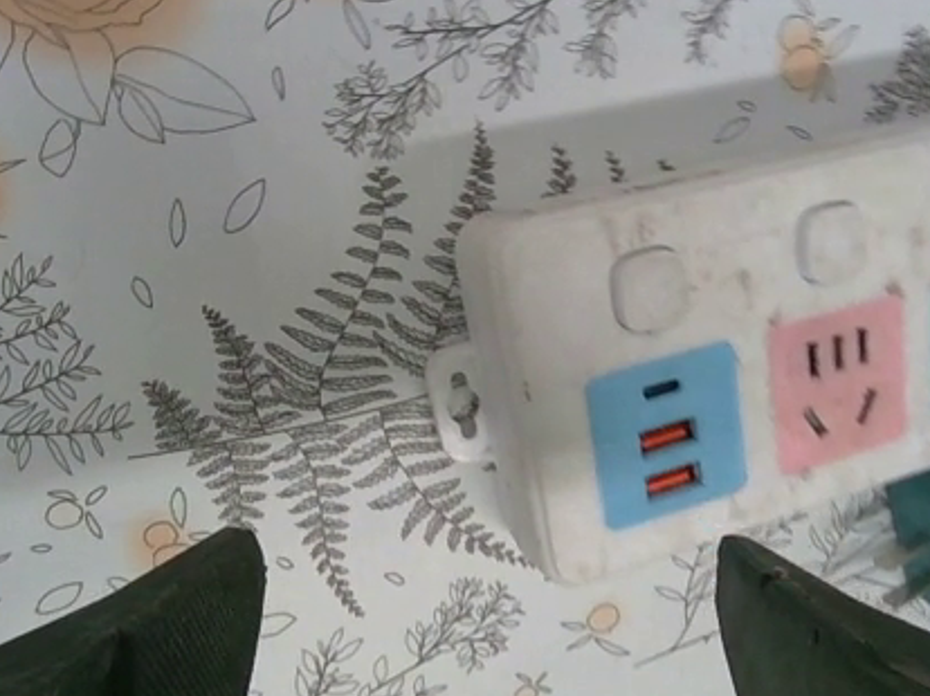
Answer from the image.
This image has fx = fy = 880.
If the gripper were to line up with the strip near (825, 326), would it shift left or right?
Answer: right
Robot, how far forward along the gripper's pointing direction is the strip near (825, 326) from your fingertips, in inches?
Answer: 2.3 inches
